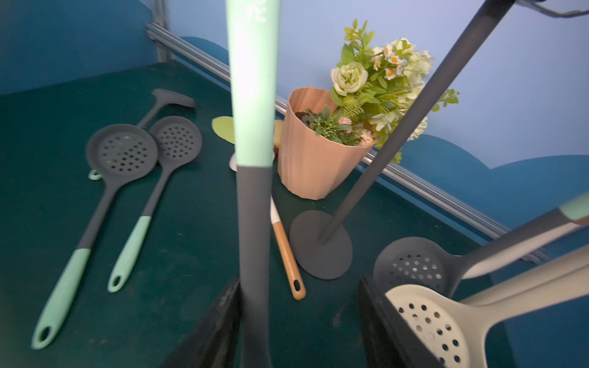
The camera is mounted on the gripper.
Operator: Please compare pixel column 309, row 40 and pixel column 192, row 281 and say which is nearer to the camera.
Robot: Should be pixel column 192, row 281.
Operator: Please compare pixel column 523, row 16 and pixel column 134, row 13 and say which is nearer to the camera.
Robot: Should be pixel column 523, row 16.
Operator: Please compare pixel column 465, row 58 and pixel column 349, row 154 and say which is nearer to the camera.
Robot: Should be pixel column 465, row 58.
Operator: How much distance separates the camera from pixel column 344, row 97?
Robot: 36.1 centimetres.
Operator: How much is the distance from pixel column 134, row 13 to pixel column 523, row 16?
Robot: About 91.4 centimetres, straight-line.
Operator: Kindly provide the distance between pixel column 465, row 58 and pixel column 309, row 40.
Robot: I'd say 42.1 centimetres.
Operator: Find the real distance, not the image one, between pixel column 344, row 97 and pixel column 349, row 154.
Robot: About 9.3 centimetres, straight-line.
